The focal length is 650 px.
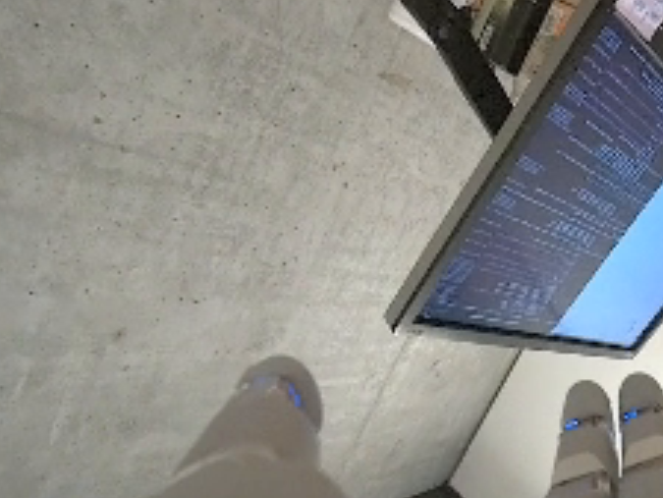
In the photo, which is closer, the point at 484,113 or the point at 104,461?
the point at 484,113

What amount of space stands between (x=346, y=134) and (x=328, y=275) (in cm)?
31.3

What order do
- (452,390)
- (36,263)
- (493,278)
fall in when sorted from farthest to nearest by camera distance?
(452,390), (36,263), (493,278)

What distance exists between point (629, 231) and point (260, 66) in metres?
0.668

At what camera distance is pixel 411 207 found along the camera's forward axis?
62.45 inches

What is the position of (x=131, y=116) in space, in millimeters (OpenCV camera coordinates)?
(-276, -170, 1111)

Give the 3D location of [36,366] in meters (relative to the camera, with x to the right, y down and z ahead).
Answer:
(-0.466, 0.190, 1.225)

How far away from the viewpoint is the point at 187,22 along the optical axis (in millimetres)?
1093

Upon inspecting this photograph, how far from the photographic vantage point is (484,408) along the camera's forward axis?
2469 mm

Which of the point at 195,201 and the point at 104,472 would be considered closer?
the point at 195,201

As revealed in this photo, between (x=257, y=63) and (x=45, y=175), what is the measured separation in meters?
0.352

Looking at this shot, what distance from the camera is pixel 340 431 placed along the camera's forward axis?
1.876 metres

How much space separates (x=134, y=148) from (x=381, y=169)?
523mm

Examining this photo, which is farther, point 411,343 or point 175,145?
point 411,343

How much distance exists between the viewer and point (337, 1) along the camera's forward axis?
1.212 metres

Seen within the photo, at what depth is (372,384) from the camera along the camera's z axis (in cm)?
186.0

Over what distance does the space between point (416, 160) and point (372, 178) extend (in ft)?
0.419

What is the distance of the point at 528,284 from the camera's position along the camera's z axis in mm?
756

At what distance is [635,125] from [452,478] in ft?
6.993

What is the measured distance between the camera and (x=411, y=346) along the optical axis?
1.888 metres

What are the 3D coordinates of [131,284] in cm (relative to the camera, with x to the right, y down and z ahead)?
(-32.5, 6.6, 125.2)

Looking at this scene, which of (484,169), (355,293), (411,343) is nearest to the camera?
(484,169)

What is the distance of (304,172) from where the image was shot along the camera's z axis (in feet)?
4.430
